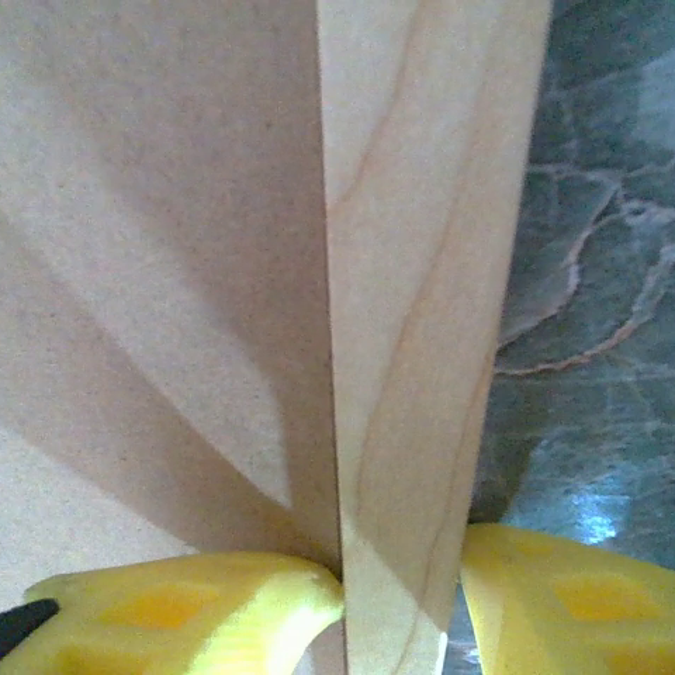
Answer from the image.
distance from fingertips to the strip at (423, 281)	5.9 cm
